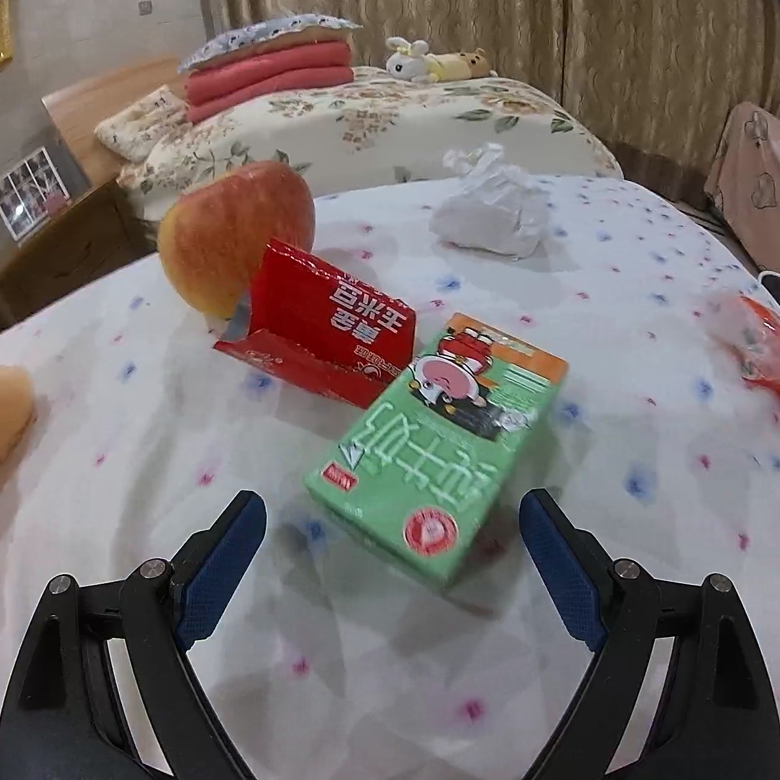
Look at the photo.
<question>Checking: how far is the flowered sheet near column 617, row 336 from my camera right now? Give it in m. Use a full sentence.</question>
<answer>Looking through the camera, the flowered sheet near column 617, row 336 is about 0.164 m away.</answer>
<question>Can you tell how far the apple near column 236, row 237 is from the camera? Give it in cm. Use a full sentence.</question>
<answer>From the viewpoint of this photo, the apple near column 236, row 237 is 14.8 cm away.</answer>
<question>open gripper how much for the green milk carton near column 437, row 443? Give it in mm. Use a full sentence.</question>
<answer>The breadth of the green milk carton near column 437, row 443 is about 46 mm.</answer>
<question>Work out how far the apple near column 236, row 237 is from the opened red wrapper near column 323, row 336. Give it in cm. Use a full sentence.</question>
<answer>The estimated distance from the opened red wrapper near column 323, row 336 to the apple near column 236, row 237 is 7.4 cm.</answer>
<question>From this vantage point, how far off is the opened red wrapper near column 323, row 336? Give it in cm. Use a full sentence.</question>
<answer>The camera is separated from the opened red wrapper near column 323, row 336 by 12.4 cm.</answer>
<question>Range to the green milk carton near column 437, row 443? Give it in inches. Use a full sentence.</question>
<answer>The range from the camera to the green milk carton near column 437, row 443 is 4.1 in.</answer>
